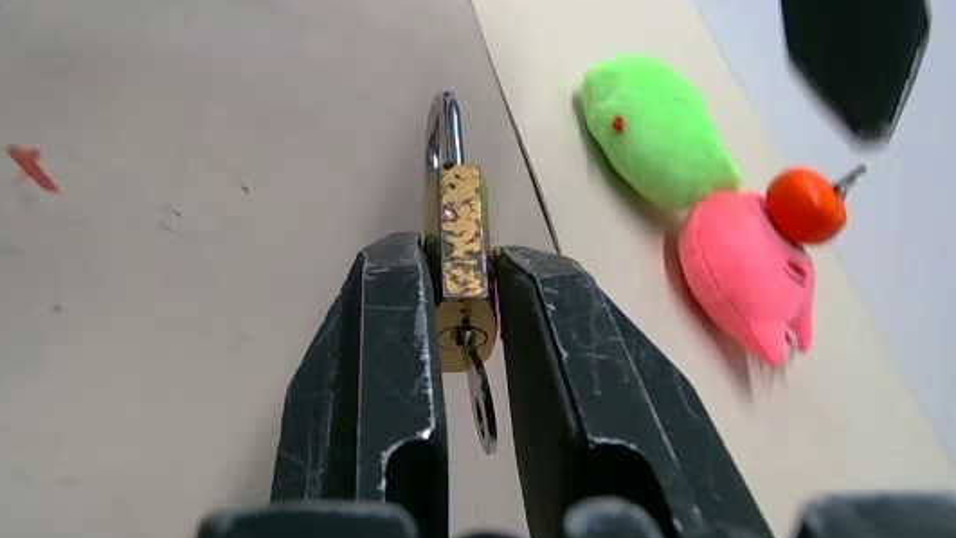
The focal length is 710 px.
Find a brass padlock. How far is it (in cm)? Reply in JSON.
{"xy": [458, 242], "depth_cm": 9.7}
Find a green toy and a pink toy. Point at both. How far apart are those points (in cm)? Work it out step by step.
Green toy: at (656, 130), depth ~ 36.5 cm
Pink toy: at (749, 267), depth ~ 34.6 cm
Difference in the image plane ~ 8.0 cm
Depth difference = 36.5 - 34.6 = 1.9 cm
Total distance = sqrt(difference in the image plane**2 + depth difference**2) = sqrt(8.0**2 + 1.9**2) = 8.2 cm
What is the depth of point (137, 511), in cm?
15.2
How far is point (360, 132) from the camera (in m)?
0.26
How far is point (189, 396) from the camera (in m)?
0.17
